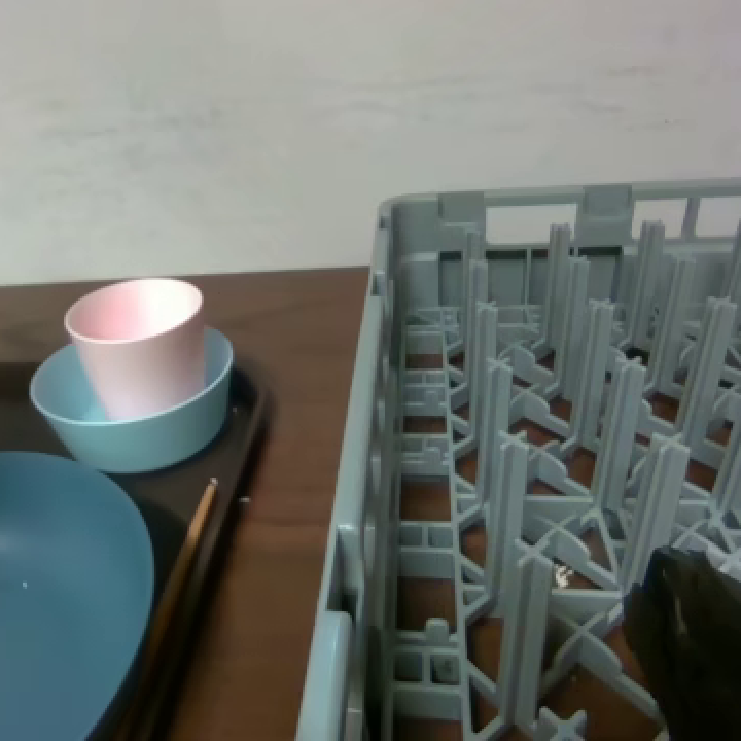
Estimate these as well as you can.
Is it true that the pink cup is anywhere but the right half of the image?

yes

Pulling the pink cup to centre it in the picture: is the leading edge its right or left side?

right

